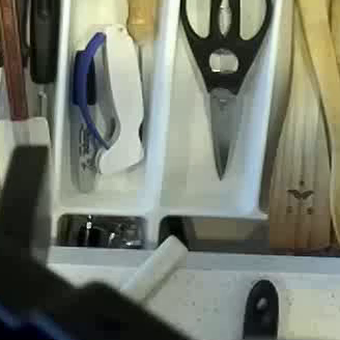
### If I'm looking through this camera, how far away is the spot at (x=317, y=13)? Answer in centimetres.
Roughly 70.0cm.

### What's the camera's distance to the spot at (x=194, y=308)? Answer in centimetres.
Roughly 61.2cm.

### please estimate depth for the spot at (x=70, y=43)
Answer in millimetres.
Roughly 694mm.

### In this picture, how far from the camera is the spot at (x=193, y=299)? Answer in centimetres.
Roughly 60.9cm.

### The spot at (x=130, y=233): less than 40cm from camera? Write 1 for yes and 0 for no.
0

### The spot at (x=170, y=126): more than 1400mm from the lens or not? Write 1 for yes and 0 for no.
0

